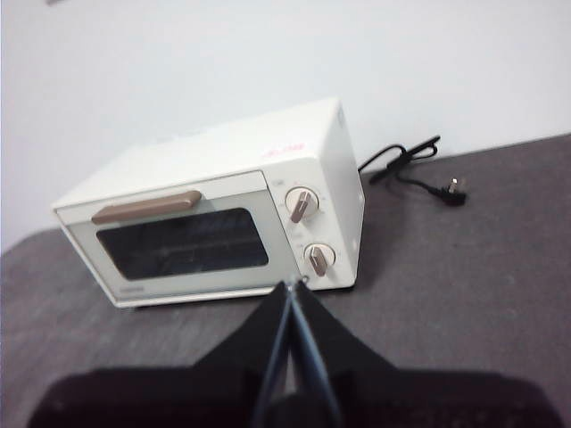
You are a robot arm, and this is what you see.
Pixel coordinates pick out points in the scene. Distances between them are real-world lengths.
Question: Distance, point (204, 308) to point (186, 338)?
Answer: 5.5 cm or so.

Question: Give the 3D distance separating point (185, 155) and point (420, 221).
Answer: ~35.7 cm

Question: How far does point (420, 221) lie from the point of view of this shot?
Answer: Roughly 61.1 cm from the viewpoint.

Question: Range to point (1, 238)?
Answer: Around 110.3 cm.

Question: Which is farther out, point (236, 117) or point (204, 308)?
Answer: Point (236, 117), it's more distant.

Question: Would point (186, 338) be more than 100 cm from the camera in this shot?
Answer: no

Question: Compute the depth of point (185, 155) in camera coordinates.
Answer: The camera is 53.4 cm from point (185, 155).

